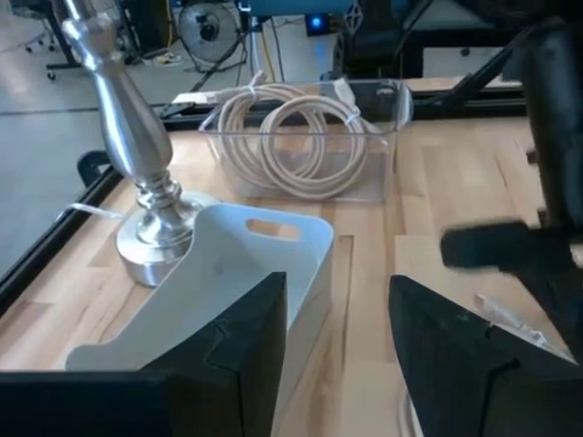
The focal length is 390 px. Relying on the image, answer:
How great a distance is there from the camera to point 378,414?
28.8cm

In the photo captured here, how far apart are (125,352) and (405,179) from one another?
1.270ft

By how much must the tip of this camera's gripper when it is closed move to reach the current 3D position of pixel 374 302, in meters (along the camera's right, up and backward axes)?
(0.065, -0.059, -0.259)

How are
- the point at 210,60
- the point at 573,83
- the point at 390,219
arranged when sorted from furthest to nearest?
the point at 210,60
the point at 390,219
the point at 573,83

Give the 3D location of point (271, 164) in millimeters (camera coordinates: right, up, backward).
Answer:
(-24, 66, -482)

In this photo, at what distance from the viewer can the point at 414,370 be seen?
87mm

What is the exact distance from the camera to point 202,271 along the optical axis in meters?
0.382

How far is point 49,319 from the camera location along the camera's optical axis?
1.299 ft

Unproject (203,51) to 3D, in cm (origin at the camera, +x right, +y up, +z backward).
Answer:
(-86.1, 163.5, -388.3)

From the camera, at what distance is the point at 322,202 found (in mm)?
501

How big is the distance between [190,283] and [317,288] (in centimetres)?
12.8

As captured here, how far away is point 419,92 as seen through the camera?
0.702 metres

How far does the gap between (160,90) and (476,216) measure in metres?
3.597

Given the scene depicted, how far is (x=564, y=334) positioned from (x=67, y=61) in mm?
5133

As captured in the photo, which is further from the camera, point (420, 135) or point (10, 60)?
point (10, 60)

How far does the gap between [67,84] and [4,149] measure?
4.440ft

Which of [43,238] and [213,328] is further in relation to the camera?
[43,238]

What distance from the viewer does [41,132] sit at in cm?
308.5

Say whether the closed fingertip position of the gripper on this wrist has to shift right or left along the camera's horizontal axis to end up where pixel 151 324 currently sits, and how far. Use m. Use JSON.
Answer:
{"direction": "left", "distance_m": 0.129}

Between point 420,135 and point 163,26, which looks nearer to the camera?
point 420,135

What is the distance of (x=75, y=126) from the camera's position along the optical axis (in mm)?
3123

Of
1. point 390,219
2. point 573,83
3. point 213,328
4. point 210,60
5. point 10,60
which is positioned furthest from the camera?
point 10,60

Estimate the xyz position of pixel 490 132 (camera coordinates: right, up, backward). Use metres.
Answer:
(0.305, 0.131, -0.595)

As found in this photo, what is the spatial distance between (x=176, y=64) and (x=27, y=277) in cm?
412.9

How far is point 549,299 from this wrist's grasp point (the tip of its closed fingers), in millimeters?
183

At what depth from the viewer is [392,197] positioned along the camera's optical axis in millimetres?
492

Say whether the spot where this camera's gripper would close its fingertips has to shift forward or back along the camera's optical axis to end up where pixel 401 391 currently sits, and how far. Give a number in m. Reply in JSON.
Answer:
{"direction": "forward", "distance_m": 0.191}
